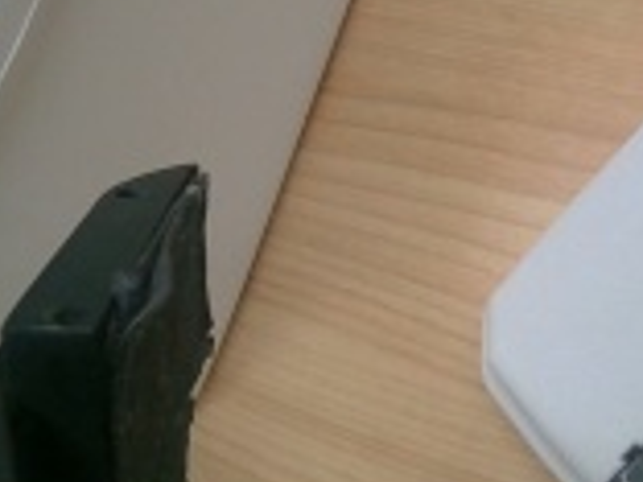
How far back is point (352, 446) relative to point (92, 446), as seen by the camera? In inches, please. Return JSON. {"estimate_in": 7.2}
Find the real distance, not the image one, between point (521, 446) and point (352, 446). In inches, please. Return JSON. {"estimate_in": 2.0}
What's the camera depth reading for point (414, 455)? In inches, please. Return JSON. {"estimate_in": 9.6}
Point (35, 385) — depth? In inches, please. Return JSON. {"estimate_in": 2.9}
Distance of point (348, 67) from the lens? In inches, please. Return JSON. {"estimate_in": 12.0}
